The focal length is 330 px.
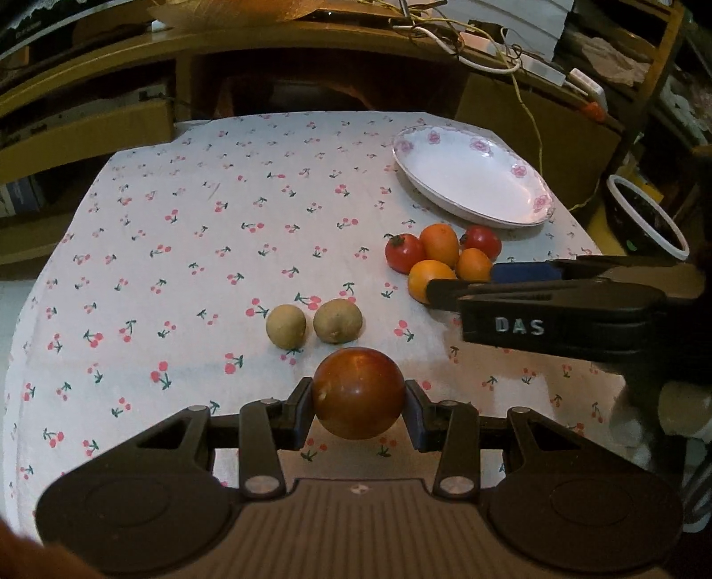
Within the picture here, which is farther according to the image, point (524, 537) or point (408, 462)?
point (408, 462)

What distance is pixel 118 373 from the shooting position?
0.163m

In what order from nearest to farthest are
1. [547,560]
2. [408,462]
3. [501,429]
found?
[547,560] < [501,429] < [408,462]

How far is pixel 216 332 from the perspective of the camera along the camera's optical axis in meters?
0.195

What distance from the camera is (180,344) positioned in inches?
7.29

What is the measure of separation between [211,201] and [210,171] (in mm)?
54

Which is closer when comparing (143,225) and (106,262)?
(106,262)

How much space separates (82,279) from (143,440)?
21.3cm

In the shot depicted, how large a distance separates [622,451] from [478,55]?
54.2 cm

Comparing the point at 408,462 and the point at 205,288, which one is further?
the point at 205,288

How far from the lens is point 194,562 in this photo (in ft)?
0.117

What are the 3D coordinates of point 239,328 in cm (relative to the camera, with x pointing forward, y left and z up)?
(20.0, 7.5, -1.3)

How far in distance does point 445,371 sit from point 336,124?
339mm

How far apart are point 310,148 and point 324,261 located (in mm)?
172

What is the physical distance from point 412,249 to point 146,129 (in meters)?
0.349

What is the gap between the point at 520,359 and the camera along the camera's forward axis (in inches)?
8.60

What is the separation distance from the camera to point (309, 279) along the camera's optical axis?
23.3 cm

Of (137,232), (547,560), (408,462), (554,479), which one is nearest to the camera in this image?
(547,560)

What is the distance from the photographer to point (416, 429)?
4.09 inches

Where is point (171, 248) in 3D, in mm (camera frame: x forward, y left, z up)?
(228, 146, 47)

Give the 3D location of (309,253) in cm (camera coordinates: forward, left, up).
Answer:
(24.7, 3.7, 4.2)

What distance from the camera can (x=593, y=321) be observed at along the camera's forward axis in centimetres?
9.8

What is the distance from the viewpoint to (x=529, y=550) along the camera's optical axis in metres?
0.038
